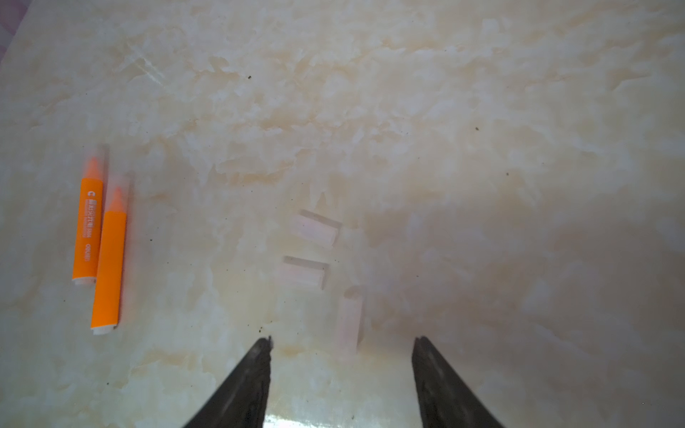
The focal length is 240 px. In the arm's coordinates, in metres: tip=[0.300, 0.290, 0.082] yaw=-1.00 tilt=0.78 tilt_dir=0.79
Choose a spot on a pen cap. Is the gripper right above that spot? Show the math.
Pen cap: at (349, 318)
Where the gripper would land: (363, 327)
Error right in the picture ≈ -0.011 m
Error up in the picture ≈ 0.006 m
Picture right, in the arm's axes = (cos(yaw), sin(yaw)) = (cos(-1.00), sin(-1.00)) = (0.540, -0.841)
Picture up, in the arm's axes = (-sin(yaw), cos(yaw)) = (0.841, 0.540)
Move = error right × picture right + error up × picture up = -0.011 × (0.540, -0.841) + 0.006 × (0.841, 0.540) = (-0.001, 0.012) m
Target = tip + move = (0.300, 0.290) + (-0.001, 0.012) = (0.299, 0.302) m
Distance to move = √((-0.001)² + 0.012²) = 0.012 m
Lined up (within 0.02 m)? 0.012 < 0.02, so yes
